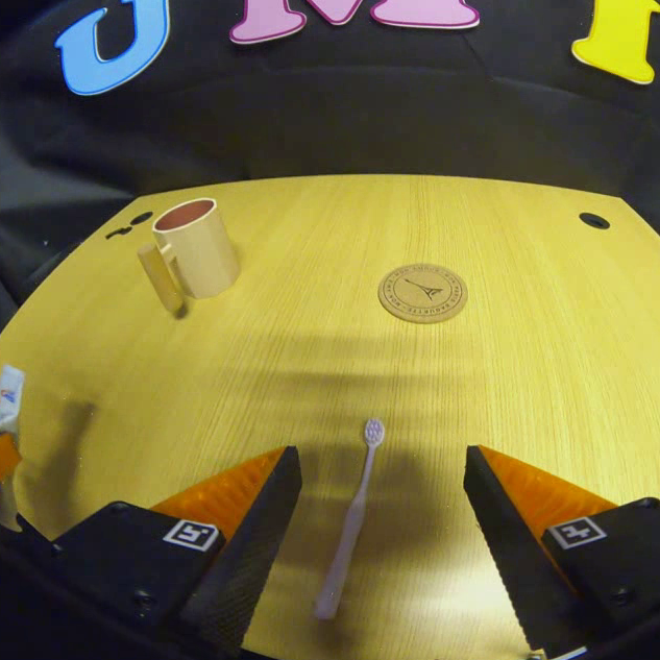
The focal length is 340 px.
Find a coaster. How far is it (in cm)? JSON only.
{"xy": [422, 293], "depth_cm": 33.3}
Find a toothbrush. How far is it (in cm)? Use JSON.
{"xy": [349, 524], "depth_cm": 17.4}
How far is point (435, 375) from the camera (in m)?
0.262
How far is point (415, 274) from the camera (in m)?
0.355
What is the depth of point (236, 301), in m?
0.339
